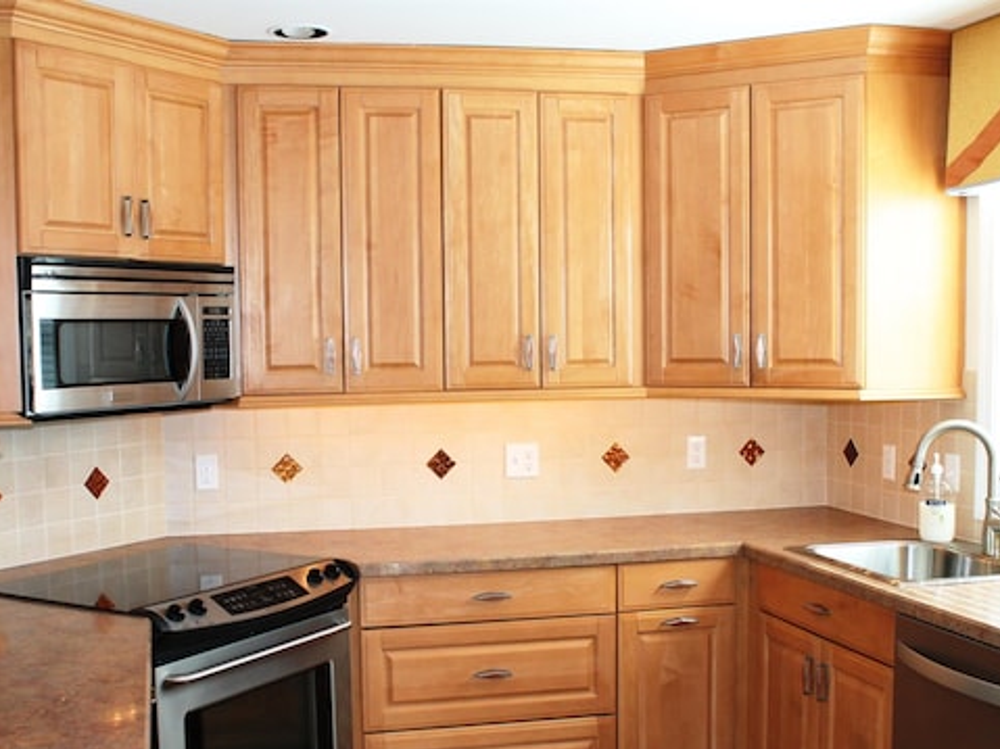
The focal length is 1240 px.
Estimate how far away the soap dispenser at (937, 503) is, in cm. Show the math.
Opposite edges: (937, 453), (936, 543)
Physical size ≈ 25.2 cm
Size in pixels = √((937 - 936)² + (543 - 453)²) = 90 px
Depth = focal length · physical size / size in pixels = 1240 · 25.2 / 90 = 347.2 cm
